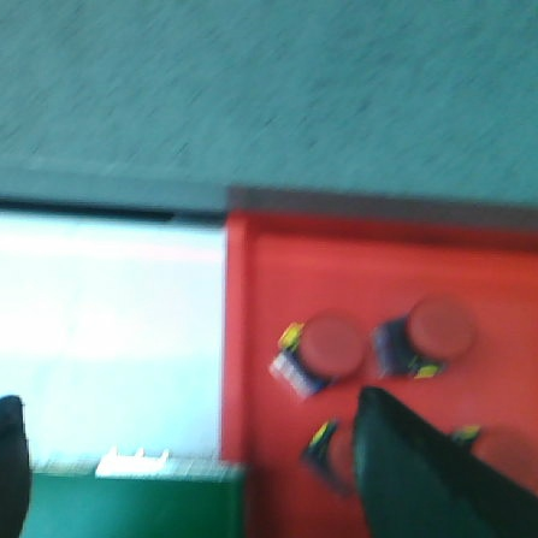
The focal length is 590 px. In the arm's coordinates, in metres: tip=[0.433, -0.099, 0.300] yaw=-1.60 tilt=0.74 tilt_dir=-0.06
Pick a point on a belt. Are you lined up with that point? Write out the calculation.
Belt: pixel (108, 528)
Going straight down, the gripper lands at: (192, 486)
Offset right in the image: about -0.042 m
Offset up in the image: about -0.019 m
Image right, in the arm's axes = (cos(yaw), sin(yaw)) = (cos(-1.60), sin(-1.60)) = (-0.029, -1.000)
Image up, in the arm's axes = (-sin(yaw), cos(yaw)) = (1.000, -0.029)
Move = offset right * image right + offset up * image up = -0.042 * (-0.029, -1.000) + (-0.019) * (1.000, -0.029) = (-0.018, 0.043) m
Goal = tip + move = (0.433, -0.099) + (-0.018, 0.043) = (0.415, -0.056) m
Distance to move = sqrt((-0.018)^2 + 0.043^2) = 0.047 m
Lined up (within 0.02 m)? 0.047 >= 0.02, so no
